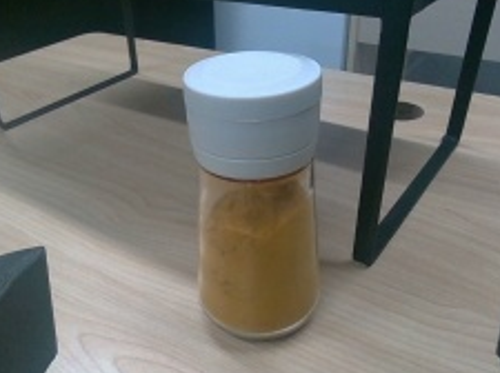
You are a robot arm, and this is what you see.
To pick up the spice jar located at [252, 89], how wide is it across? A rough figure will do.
6 centimetres
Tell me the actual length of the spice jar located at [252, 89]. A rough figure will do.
15 centimetres
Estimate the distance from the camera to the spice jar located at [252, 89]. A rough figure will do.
20 centimetres
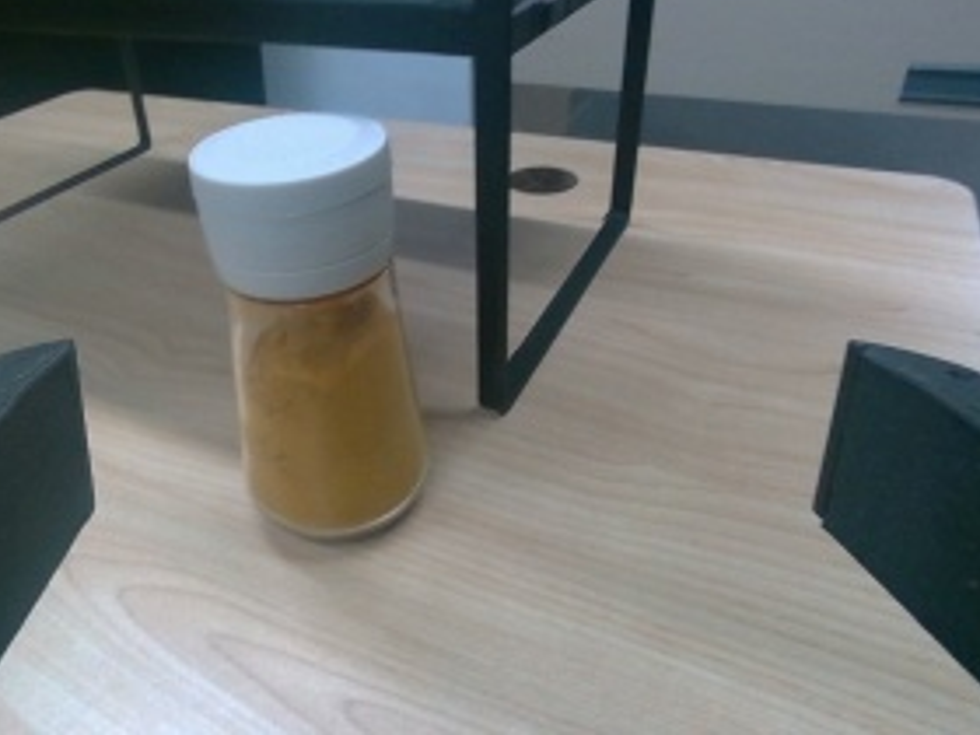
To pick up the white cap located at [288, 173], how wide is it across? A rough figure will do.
6 centimetres
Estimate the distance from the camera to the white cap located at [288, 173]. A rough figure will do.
22 centimetres
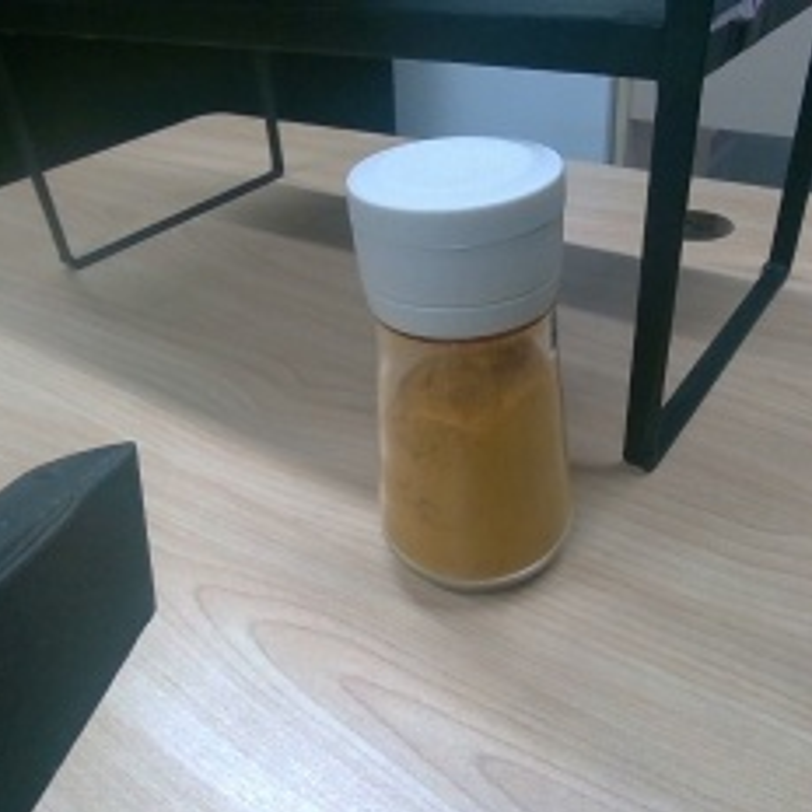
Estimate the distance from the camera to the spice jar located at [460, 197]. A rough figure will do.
20 centimetres
